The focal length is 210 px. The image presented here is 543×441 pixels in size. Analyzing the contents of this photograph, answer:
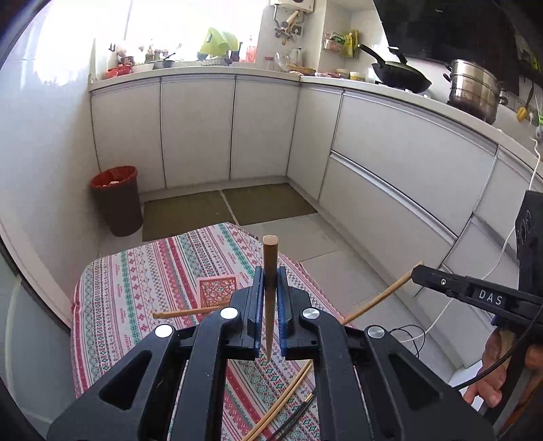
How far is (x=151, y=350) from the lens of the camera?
0.181 ft

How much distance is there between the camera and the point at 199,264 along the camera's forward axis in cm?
50.4

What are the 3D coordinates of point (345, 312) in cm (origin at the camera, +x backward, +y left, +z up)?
(-72.0, -28.2, -35.1)

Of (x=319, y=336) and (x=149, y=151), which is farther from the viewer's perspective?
(x=149, y=151)

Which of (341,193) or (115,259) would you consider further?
(341,193)

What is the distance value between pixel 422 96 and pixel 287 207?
96.2 cm

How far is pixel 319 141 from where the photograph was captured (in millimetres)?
1069

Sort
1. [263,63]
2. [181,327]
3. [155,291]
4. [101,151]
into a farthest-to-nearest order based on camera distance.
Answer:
1. [263,63]
2. [101,151]
3. [155,291]
4. [181,327]

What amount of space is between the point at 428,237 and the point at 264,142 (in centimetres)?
104.5

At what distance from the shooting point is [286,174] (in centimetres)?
146.4

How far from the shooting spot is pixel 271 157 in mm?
1332

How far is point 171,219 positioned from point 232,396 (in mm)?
965

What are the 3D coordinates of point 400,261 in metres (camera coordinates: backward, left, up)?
(-0.727, -0.521, -0.161)

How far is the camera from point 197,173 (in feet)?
3.869

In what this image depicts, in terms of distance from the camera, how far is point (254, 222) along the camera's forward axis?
3.702ft

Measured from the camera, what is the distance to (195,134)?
40.44 inches

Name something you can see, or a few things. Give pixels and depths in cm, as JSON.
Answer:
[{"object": "brown chopstick", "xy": [270, 271], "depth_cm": 11.2}]

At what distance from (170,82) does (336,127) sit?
0.878 m
